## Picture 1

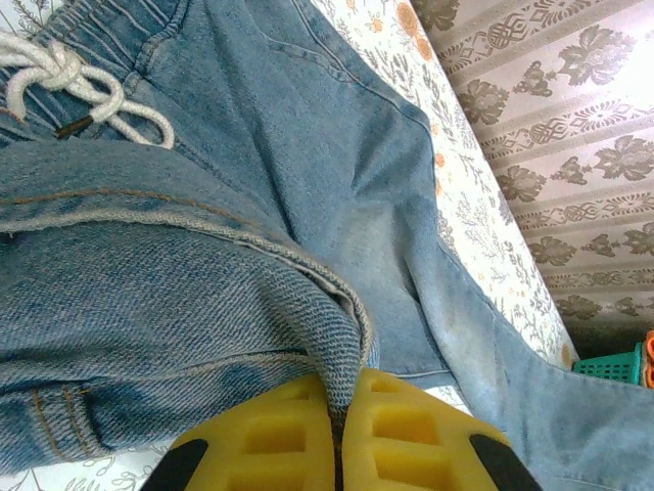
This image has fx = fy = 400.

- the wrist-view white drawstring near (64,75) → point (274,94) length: 120 millimeters.
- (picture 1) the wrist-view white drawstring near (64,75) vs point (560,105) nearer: The wrist-view white drawstring near (64,75).
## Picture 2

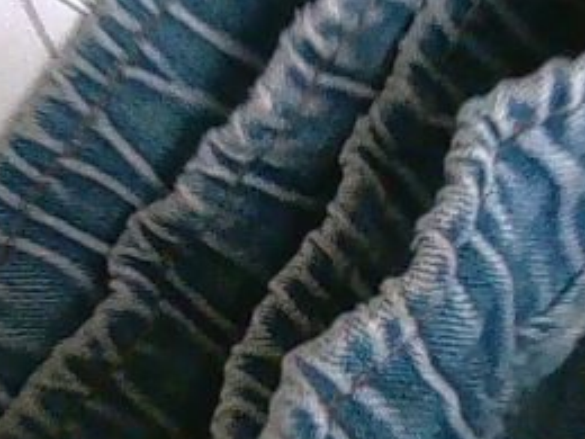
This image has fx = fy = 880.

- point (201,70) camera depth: 148 millimeters.
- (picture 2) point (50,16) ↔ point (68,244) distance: 38 millimeters.
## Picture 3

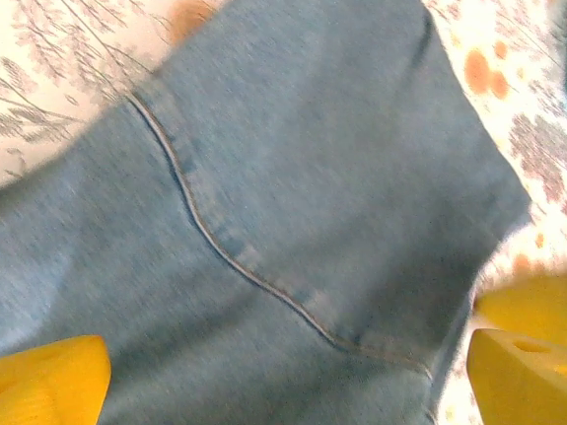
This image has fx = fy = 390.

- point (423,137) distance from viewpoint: 284 millimeters.
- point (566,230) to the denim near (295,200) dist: 446 millimeters.
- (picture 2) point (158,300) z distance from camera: 147 millimeters.
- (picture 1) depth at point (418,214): 385 millimeters.
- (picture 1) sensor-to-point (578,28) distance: 434 millimeters.
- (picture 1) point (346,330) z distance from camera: 79 millimeters.
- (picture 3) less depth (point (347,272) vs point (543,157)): Point (347,272).
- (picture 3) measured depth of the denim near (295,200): 218 millimeters.
